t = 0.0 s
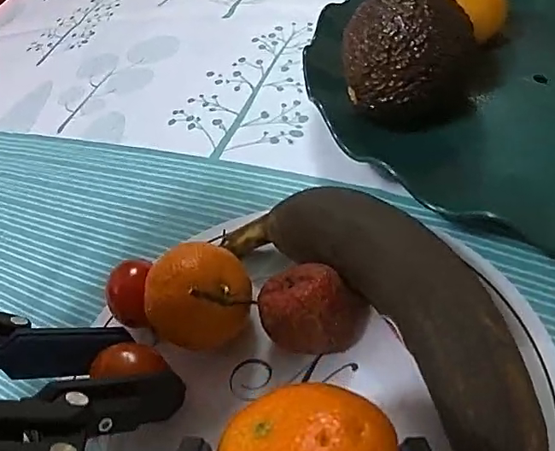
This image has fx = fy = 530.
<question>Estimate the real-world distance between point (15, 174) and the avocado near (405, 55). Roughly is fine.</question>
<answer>About 0.24 m.</answer>
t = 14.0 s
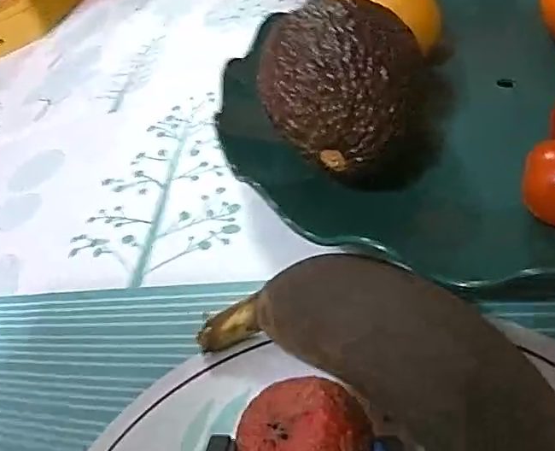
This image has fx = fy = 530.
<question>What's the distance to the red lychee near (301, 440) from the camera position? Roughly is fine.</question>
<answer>About 0.10 m.</answer>
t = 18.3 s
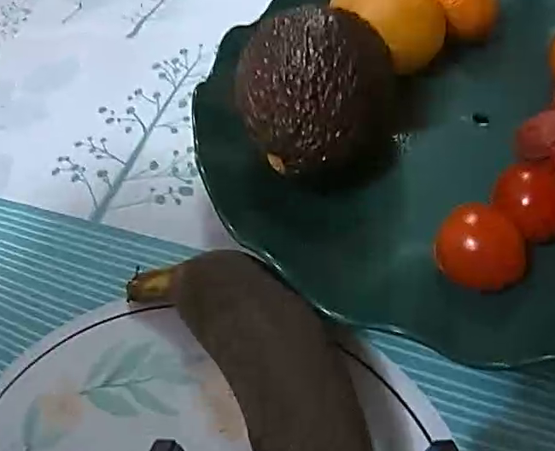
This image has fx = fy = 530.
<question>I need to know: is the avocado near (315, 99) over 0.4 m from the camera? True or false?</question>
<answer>False.</answer>
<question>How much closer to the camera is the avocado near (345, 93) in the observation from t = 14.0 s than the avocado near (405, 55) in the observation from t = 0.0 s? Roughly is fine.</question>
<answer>0.05 m.</answer>
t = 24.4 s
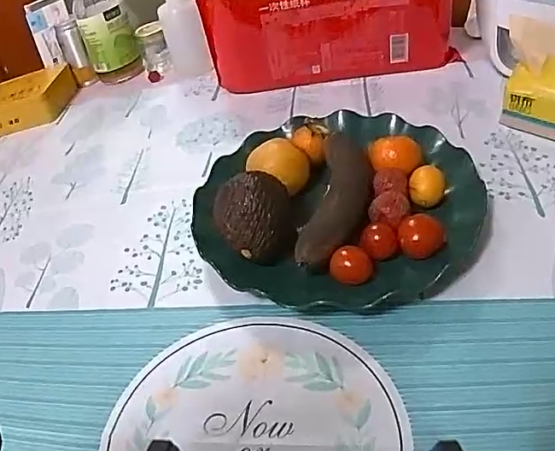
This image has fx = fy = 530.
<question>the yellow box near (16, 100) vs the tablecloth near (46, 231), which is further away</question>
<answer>The yellow box.</answer>
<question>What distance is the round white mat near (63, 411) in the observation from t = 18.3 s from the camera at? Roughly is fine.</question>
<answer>About 0.17 m.</answer>
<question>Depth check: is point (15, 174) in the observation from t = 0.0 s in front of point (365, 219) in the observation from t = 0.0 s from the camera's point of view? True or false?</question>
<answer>False.</answer>
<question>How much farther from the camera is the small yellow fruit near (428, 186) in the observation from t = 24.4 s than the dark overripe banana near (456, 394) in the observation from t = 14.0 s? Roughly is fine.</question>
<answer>0.30 m.</answer>
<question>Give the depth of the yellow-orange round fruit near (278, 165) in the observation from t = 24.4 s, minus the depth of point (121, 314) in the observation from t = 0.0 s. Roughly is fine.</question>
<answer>0.23 m.</answer>
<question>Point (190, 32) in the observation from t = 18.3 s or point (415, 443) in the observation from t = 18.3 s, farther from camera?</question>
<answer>Point (190, 32) in the observation from t = 18.3 s.</answer>
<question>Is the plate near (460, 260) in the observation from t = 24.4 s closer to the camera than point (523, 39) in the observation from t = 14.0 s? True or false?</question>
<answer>False.</answer>
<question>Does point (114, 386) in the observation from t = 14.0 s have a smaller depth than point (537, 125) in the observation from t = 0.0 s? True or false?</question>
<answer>True.</answer>
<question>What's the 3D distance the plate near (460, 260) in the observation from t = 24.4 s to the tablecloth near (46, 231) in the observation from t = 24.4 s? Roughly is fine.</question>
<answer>About 0.40 m.</answer>
